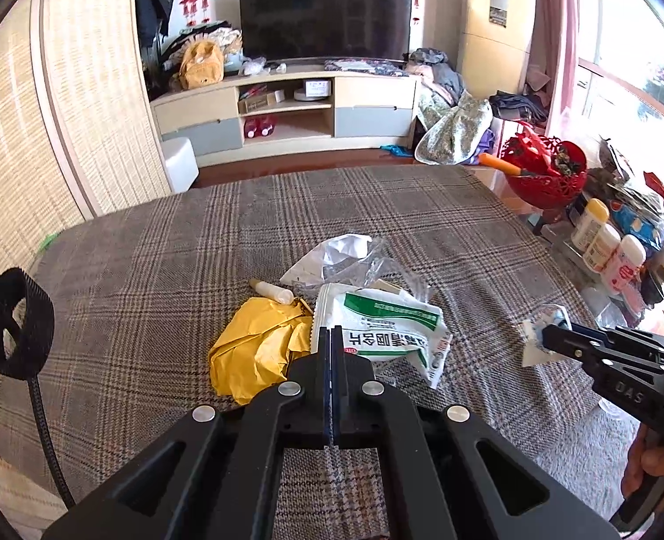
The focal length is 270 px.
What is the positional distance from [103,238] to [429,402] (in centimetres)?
56.3

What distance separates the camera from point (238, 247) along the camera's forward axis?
0.349 metres

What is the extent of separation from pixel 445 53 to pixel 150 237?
2.093 metres

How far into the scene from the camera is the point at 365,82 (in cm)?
115.9

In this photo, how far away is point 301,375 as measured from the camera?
0.095 metres

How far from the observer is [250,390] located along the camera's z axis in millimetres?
160

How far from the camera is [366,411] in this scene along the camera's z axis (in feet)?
0.251

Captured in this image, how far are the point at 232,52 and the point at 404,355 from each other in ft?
5.595

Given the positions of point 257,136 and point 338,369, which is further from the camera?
point 257,136

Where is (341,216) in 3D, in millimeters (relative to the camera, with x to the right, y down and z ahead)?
(13, -78, 395)

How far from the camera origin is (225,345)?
0.573 ft

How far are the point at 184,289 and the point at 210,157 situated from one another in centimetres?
130.3

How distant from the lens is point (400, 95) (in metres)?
1.241

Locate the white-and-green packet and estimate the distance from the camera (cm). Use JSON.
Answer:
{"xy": [387, 330], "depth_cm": 19.9}

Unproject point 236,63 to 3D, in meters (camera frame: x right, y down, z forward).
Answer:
(-0.541, -1.168, 1.152)

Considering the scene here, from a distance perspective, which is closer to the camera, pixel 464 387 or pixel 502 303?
pixel 464 387

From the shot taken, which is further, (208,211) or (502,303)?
(208,211)

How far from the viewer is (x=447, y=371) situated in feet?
0.780
